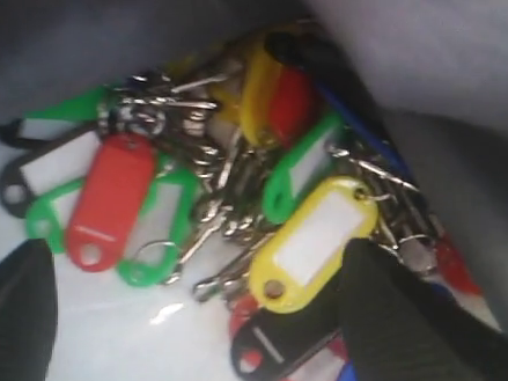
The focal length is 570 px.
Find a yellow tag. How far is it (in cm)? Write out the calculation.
Position in the image: (302, 256)
Opposite edges: (260, 304), (365, 186)
Size in pixels = √((365 - 260)² + (304 - 186)²) = 158 px
True size ≈ 4.8 cm
Depth = focal length · true size / size in pixels = 570 · 4.8 / 158 = 17.3 cm
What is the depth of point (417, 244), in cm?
17.3
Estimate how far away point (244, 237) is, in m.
0.184
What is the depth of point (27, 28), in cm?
15.1
